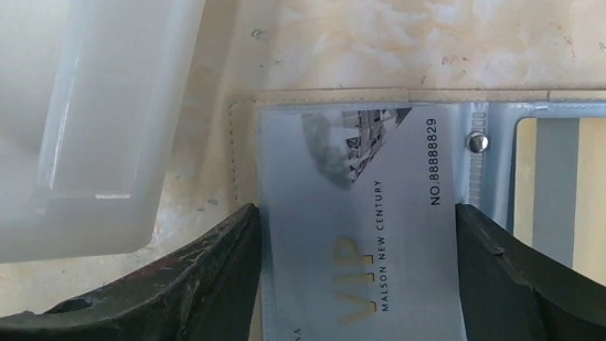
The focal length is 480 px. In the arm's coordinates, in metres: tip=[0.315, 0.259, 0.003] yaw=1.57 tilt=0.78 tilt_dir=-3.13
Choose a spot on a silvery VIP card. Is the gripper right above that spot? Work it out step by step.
Silvery VIP card: pixel (362, 310)
Going straight down, the gripper lands at: (362, 213)
Gap right in the picture ≈ 0.000 m
Gap up in the picture ≈ -0.028 m
Picture right, in the arm's axes = (cos(yaw), sin(yaw)) = (cos(1.57), sin(1.57)) = (0.001, 1.000)
Picture up, in the arm's axes = (-sin(yaw), cos(yaw)) = (-1.000, 0.001)
Move = gap right × picture right + gap up × picture up = 0.000 × (0.001, 1.000) + (-0.028) × (-1.000, 0.001) = (0.028, 0.000) m
New position = tip + move = (0.315, 0.259) + (0.028, 0.000) = (0.343, 0.259) m
Length of the move = √(0.028² + 0.000²) = 0.028 m
Lined up (within 0.02 m)? 0.028 ≥ 0.02, so no
